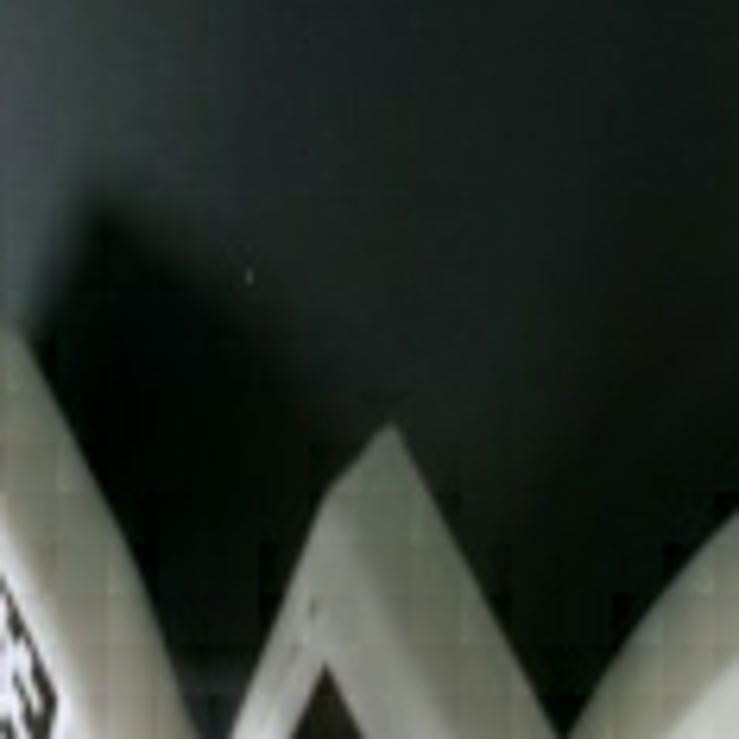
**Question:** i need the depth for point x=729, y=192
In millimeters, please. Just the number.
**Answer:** 132

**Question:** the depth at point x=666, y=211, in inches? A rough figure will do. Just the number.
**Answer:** 5

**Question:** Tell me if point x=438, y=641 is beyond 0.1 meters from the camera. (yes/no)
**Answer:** no

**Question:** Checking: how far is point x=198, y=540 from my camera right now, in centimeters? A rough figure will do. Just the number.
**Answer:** 15

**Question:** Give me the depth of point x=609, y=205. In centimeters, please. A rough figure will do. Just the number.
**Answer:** 13

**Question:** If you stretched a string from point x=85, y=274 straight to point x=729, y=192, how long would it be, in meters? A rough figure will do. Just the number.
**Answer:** 0.09

